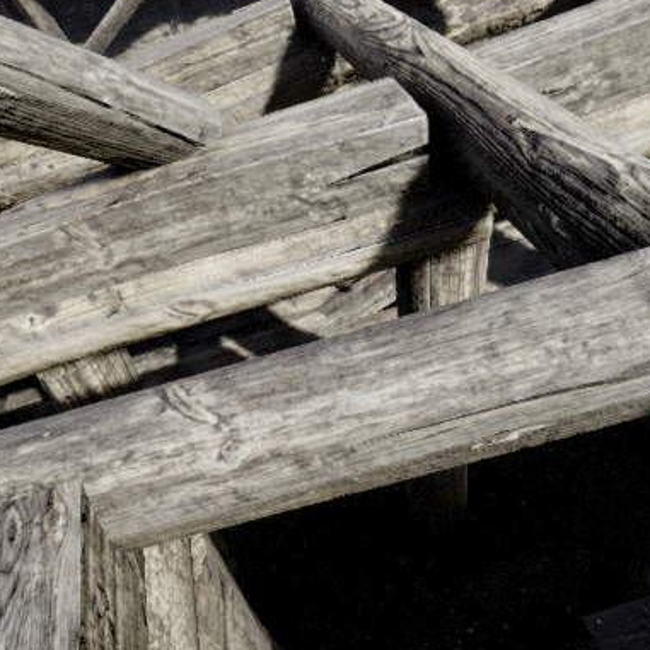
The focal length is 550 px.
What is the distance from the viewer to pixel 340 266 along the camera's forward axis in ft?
9.22

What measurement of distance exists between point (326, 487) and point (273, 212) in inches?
61.4

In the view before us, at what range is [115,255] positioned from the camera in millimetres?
2546

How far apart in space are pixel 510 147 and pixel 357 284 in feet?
13.5

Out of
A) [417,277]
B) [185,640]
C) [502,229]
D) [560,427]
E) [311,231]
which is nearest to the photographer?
[560,427]

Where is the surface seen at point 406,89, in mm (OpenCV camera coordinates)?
(424, -1263, 2939)

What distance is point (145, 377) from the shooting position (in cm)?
611

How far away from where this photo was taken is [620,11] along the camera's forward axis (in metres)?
2.80

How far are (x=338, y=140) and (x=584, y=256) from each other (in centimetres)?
119

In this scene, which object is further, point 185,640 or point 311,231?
point 311,231

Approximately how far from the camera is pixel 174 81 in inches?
176

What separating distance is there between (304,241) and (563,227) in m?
1.24

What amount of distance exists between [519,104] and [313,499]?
1.74m

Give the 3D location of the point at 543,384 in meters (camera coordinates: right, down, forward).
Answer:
(0.51, 0.14, 1.37)

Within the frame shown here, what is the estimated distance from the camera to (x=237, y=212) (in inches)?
101

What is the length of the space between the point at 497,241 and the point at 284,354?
5483 millimetres

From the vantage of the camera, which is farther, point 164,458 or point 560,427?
point 560,427

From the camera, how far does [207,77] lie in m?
4.51

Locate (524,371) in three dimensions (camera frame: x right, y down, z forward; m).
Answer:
(0.47, 0.11, 1.37)

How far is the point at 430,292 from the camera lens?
11.0ft

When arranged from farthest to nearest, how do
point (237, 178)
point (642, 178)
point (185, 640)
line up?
point (237, 178) > point (642, 178) > point (185, 640)

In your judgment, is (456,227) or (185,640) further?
(456,227)

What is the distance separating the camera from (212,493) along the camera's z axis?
1351 mm
